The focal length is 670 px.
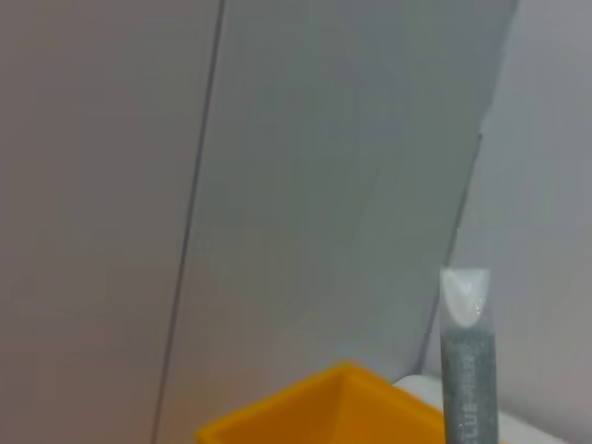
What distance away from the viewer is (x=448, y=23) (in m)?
0.539

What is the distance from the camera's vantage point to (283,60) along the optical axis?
1.265 ft

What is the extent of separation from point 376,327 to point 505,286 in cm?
15.8

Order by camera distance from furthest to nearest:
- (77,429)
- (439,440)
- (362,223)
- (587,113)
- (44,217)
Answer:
(587,113)
(362,223)
(439,440)
(77,429)
(44,217)

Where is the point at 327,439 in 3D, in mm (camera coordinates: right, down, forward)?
(20, 142, 439)

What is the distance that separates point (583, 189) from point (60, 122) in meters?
0.507

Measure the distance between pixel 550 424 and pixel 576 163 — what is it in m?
0.266

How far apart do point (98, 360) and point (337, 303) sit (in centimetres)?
23.4

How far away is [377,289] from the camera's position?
0.591 meters

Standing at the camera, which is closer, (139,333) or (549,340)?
(139,333)

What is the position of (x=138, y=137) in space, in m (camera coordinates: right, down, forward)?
(-0.074, -0.040, 0.318)

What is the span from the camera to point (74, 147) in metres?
0.291

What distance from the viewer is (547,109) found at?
2.076 ft

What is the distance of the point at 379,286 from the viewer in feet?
1.947

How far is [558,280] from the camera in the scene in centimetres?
65.4

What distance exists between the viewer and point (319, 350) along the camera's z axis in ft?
1.757

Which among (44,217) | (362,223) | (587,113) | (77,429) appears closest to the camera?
(44,217)

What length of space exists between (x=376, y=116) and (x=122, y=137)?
0.234 metres

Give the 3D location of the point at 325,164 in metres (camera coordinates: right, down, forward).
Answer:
(0.020, -0.039, 0.457)

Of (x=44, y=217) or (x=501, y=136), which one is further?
(x=501, y=136)

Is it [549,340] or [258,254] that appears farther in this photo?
[549,340]

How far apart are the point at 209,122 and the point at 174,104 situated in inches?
1.11

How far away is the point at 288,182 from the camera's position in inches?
16.88
